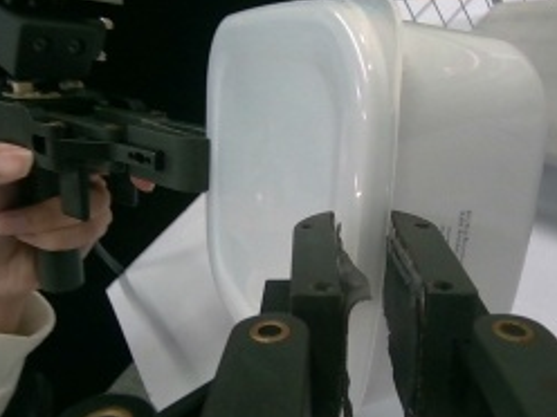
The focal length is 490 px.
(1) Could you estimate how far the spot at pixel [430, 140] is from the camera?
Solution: Approx. 0.134 meters
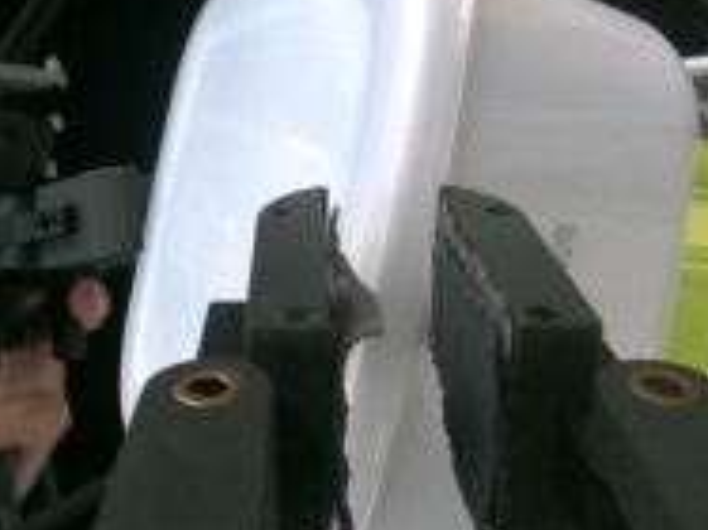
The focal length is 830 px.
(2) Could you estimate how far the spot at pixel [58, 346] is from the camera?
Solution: Approx. 0.271 meters
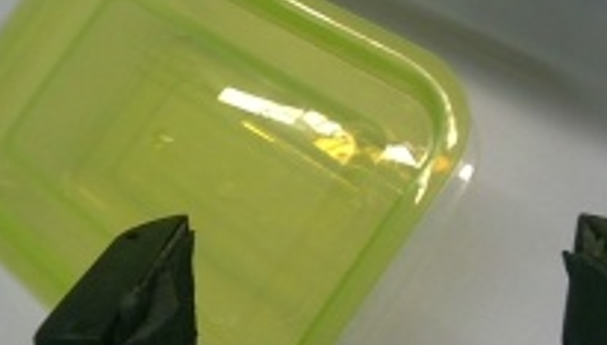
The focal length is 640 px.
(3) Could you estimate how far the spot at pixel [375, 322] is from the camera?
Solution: Approx. 0.193 meters
